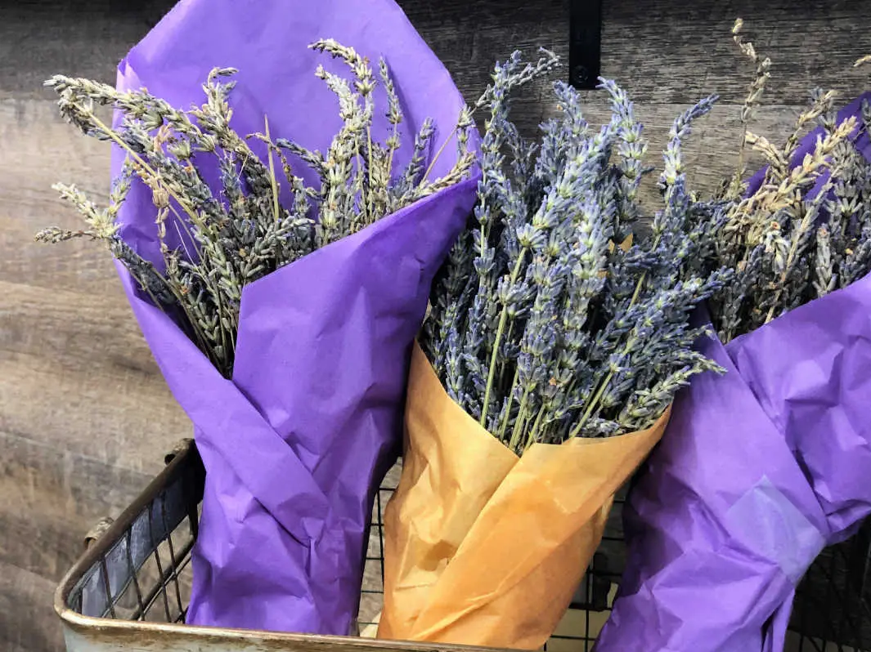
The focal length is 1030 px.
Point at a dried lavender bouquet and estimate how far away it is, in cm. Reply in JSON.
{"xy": [245, 189], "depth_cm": 57.2}
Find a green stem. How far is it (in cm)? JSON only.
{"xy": [496, 342], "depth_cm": 49.7}
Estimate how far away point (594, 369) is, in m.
0.508
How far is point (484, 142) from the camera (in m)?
0.540
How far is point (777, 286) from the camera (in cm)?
51.9
